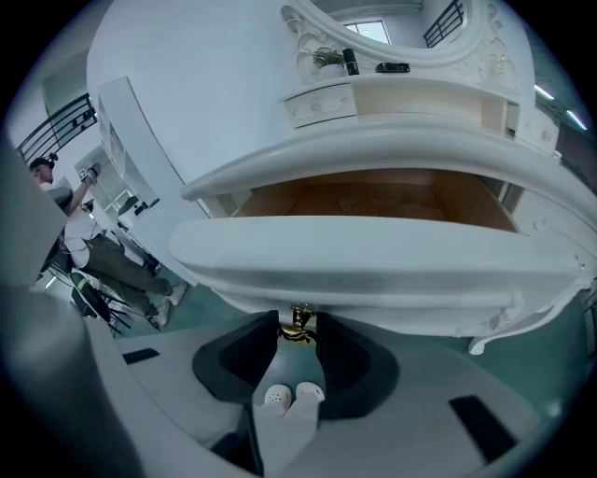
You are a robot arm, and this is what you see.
How much distance separates the camera from the small brass knob near x=297, y=327? -> Around 9.8 cm.
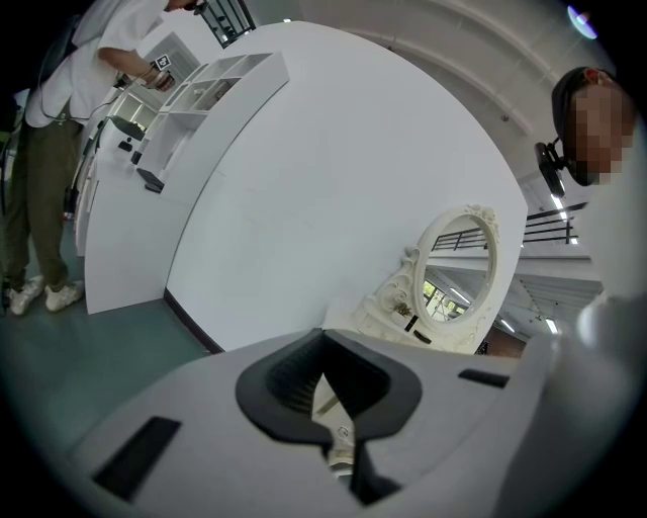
How much distance separates the camera from the spot at pixel x=338, y=130? -> Around 67.2 cm.
